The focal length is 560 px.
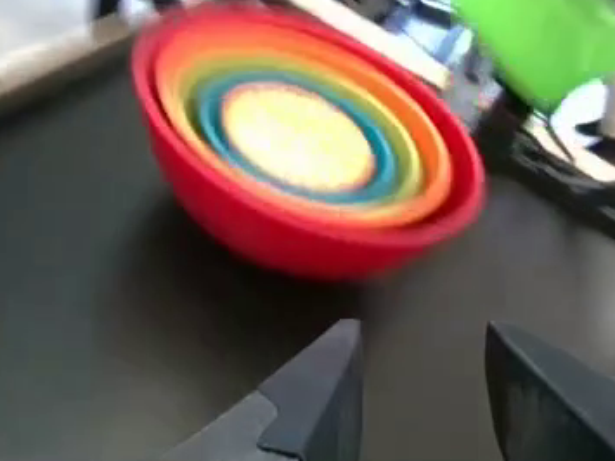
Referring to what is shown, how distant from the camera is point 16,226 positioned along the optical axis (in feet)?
1.27

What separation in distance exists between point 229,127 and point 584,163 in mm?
497

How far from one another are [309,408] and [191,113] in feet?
1.16

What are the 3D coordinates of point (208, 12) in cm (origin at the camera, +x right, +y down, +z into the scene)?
(-7.2, -16.3, 43.7)

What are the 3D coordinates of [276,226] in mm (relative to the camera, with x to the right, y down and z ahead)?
(-17, -2, 332)

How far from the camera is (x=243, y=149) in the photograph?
396mm

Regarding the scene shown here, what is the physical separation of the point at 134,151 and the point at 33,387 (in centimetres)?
21.6

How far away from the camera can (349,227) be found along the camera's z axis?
1.092 ft

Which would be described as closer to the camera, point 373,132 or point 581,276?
point 373,132

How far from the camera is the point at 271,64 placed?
47.1cm

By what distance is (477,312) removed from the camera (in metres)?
0.49

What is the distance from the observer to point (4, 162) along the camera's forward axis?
0.42 meters

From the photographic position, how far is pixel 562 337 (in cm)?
50.4

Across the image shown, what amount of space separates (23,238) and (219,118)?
149mm

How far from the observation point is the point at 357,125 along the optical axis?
477 millimetres

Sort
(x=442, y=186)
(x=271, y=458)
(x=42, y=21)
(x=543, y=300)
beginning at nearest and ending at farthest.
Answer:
(x=271, y=458), (x=442, y=186), (x=543, y=300), (x=42, y=21)

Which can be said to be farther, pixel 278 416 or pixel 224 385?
pixel 224 385

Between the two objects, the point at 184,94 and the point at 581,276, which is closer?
the point at 184,94

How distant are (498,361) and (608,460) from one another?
0.04 meters

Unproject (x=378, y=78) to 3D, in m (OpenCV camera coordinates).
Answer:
(0.063, -0.132, 0.489)

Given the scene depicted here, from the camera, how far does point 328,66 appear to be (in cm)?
48.9

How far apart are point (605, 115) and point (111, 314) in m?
2.57

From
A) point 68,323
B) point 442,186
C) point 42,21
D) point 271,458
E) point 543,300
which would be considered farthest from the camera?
point 42,21
